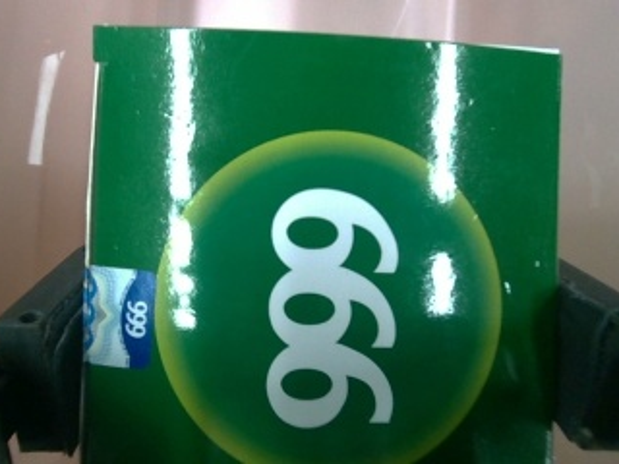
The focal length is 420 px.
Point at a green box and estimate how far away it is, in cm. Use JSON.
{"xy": [324, 279], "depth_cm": 7.1}
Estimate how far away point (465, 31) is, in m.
0.202
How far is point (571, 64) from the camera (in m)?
0.202
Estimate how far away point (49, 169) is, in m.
0.200
